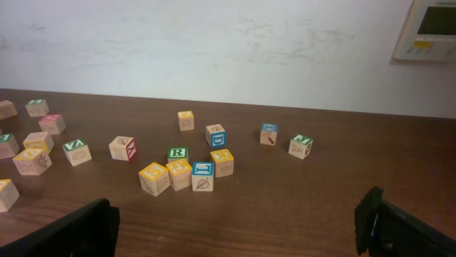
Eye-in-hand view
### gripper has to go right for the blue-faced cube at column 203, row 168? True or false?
false

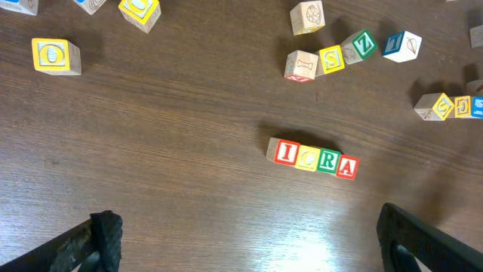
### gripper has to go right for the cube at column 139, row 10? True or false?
false

